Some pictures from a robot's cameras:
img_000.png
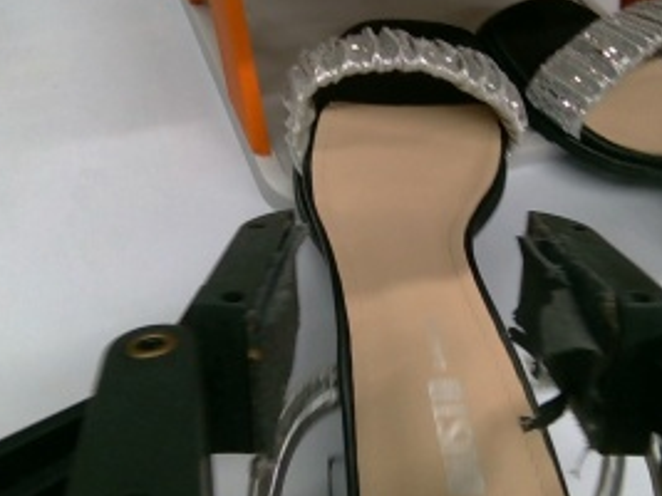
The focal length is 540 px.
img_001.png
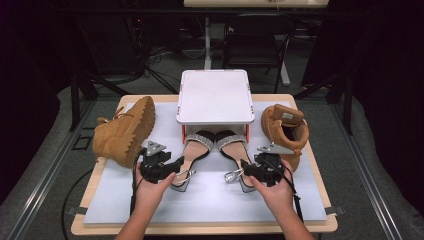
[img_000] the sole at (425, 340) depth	14.6cm.
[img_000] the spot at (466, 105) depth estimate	22.5cm.
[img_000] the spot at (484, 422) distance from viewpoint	13.1cm.
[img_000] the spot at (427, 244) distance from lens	17.6cm.
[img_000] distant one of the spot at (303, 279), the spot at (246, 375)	The spot at (303, 279).
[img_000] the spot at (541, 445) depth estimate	13.0cm.
